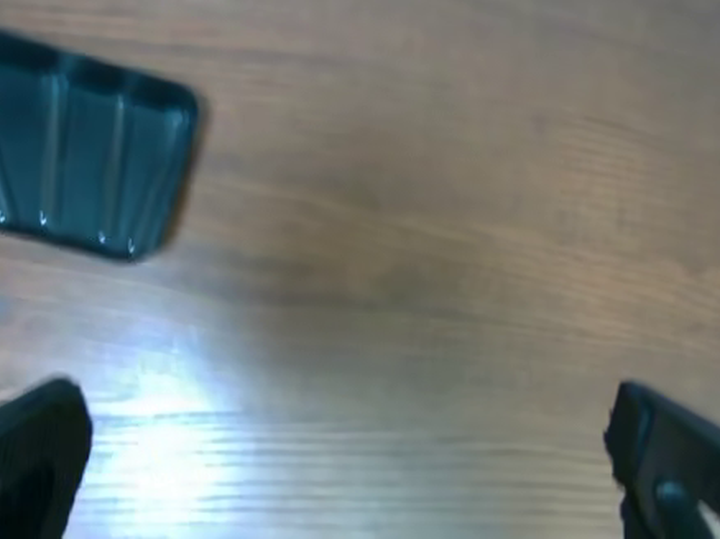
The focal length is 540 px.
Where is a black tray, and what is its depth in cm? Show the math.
Pixel: (32, 142)
Opposite edges: (7, 228), (56, 49)
Apparent size = √((56 - 7)² + (228 - 49)²) = 186 px
Actual size ≈ 13.3 cm
Depth = focal length × actual size / apparent size = 540 × 13.3 / 186 = 38.6 cm
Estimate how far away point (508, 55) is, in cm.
48.2
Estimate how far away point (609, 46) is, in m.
0.51
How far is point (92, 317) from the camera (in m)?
0.38
